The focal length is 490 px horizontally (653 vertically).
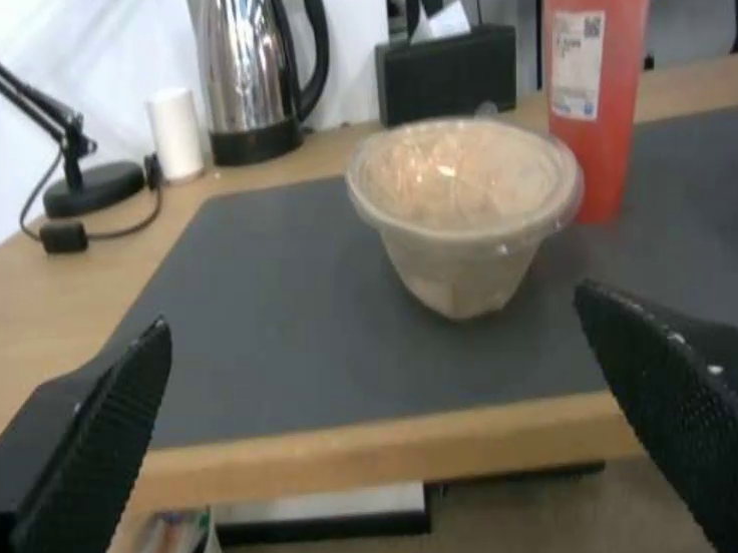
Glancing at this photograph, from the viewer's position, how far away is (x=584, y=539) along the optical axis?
117.7 centimetres

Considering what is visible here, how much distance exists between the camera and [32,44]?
32.37 inches

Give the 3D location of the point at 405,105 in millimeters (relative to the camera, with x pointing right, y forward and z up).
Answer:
(54, 748, 195)

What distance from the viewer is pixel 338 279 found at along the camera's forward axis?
39.3 centimetres

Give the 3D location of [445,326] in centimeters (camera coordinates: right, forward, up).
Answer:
(4.9, 32.5, -2.4)

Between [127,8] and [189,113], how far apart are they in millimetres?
251

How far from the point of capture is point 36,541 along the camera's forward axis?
0.066 metres

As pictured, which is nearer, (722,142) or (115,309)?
(115,309)

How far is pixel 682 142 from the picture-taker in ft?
1.799

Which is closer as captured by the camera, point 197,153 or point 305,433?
point 305,433

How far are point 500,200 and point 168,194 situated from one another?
0.495 meters

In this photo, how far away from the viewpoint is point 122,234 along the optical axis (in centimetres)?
55.5

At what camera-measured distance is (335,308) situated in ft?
1.177

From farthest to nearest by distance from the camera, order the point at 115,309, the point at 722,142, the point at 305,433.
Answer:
1. the point at 722,142
2. the point at 115,309
3. the point at 305,433

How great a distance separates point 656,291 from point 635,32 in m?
0.145

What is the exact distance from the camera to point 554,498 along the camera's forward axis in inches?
50.01

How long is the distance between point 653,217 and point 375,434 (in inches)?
11.65

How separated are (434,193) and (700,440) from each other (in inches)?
13.26

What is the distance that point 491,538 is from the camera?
3.926 ft

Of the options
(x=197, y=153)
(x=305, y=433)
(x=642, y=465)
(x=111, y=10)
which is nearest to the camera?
(x=305, y=433)

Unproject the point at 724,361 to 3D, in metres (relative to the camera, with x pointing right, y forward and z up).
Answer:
(0.057, 0.084, -0.010)

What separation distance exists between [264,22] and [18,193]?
1.946 feet

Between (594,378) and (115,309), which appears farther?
(115,309)
